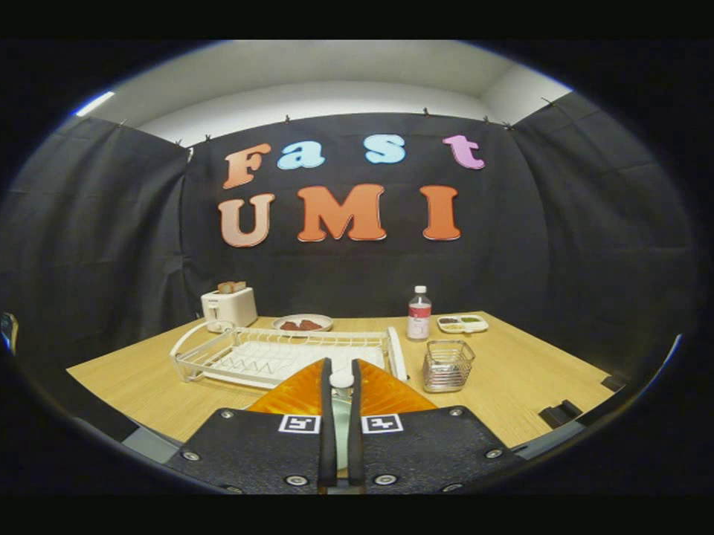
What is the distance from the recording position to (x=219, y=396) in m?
0.32

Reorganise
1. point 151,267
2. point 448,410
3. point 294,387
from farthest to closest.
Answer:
1. point 151,267
2. point 294,387
3. point 448,410

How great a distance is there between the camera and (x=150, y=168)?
70.7cm

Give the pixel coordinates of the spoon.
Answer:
(341,416)

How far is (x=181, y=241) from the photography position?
0.90m

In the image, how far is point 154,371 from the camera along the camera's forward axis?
0.35 meters

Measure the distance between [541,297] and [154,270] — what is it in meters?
1.69

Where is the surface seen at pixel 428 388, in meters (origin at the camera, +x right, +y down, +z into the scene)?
(0.127, 0.231, 0.353)

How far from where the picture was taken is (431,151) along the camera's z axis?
33.73 inches

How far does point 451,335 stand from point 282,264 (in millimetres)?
653

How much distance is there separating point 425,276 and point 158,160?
1.32 meters

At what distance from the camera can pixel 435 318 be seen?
2.708 ft

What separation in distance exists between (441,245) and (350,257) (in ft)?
1.12

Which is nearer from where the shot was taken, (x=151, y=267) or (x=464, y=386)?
(x=464, y=386)

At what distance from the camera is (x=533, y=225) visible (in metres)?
0.83

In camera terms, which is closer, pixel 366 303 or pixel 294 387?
pixel 294 387

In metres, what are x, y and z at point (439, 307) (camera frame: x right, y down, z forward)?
(0.314, 0.170, 0.867)

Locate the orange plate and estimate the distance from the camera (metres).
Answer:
[291,397], 0.083 metres

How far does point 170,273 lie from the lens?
2.843 feet
